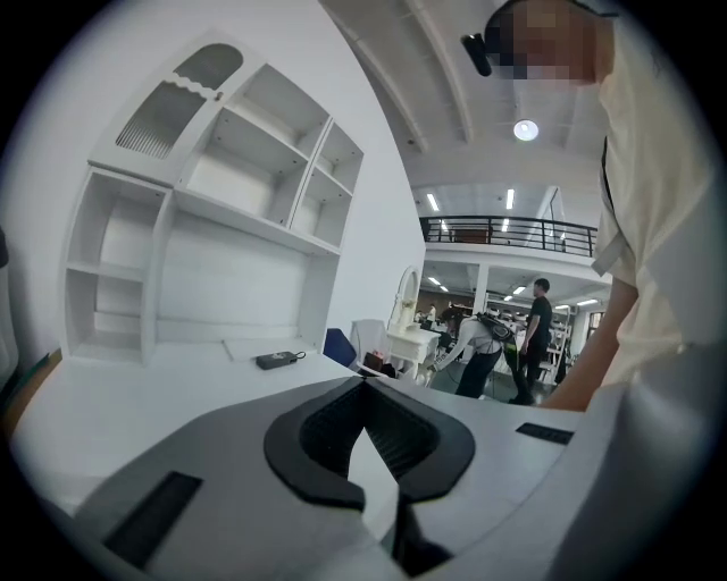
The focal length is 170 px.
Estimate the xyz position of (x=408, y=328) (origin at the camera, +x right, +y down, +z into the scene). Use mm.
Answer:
(559, 468, 2052)

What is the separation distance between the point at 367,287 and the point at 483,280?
333.3cm

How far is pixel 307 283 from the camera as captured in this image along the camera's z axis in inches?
37.09

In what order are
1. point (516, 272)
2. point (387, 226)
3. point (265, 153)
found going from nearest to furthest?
point (265, 153) < point (387, 226) < point (516, 272)

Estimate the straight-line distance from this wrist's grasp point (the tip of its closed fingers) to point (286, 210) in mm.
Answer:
704

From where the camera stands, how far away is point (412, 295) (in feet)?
7.79

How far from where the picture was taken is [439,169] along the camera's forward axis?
408.8 cm

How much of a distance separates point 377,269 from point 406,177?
1.25 metres

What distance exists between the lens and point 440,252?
4039 mm

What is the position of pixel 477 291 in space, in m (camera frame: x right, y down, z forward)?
(2.595, 0.005, 3.461)

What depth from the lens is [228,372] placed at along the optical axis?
439 mm

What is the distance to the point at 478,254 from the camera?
3539 millimetres

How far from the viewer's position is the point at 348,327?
1353 millimetres

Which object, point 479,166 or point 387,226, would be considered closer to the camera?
point 387,226

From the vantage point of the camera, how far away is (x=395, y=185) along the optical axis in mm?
1615

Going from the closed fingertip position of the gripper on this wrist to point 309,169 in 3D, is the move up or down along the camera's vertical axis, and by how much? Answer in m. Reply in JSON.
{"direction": "up", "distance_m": 0.559}

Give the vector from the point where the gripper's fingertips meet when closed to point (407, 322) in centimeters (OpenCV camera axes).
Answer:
(52.0, 33.2, 188.6)

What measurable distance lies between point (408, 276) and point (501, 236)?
356.9 centimetres

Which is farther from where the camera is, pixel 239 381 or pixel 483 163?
pixel 483 163

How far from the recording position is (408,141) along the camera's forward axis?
3925mm

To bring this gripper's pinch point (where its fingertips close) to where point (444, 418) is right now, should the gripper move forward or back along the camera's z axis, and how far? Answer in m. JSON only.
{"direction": "back", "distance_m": 0.058}

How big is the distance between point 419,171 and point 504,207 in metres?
2.75

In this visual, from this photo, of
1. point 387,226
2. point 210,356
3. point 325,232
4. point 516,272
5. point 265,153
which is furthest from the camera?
point 516,272

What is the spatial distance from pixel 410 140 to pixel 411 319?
5.09 metres

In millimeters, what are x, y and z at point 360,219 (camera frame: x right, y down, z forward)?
(-19, -552, 1263)

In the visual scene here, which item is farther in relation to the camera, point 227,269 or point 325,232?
point 325,232

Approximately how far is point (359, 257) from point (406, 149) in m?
5.04
